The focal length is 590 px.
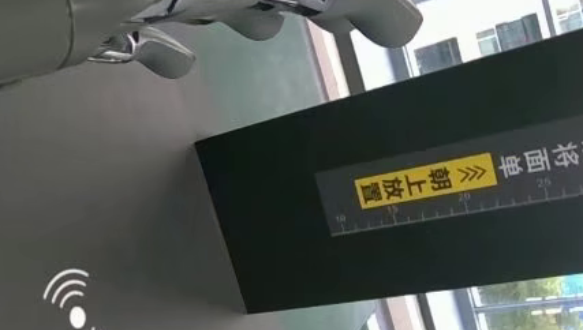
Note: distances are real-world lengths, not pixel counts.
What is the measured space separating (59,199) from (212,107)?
0.207 meters

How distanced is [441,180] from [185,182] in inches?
7.20

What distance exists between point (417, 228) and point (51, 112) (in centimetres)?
23.8

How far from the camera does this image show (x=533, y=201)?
0.360 metres

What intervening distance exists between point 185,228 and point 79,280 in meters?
0.111

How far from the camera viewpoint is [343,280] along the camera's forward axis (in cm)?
41.7

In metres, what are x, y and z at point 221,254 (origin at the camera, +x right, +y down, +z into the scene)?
(-0.055, 0.070, 0.457)

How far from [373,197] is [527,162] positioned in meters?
0.098

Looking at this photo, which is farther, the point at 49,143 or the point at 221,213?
the point at 221,213

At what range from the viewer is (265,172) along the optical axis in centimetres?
43.0

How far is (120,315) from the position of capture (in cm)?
33.9

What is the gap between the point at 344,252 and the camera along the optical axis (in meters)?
0.413

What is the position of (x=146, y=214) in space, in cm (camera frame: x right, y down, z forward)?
(-9.6, 3.3, 38.5)

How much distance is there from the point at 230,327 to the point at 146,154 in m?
0.147

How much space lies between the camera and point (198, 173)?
1.494 feet

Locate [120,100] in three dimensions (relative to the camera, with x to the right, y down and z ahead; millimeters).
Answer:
(-115, -43, 392)

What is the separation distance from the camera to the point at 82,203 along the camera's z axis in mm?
333

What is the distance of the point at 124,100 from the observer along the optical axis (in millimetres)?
396

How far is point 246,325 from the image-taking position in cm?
46.2
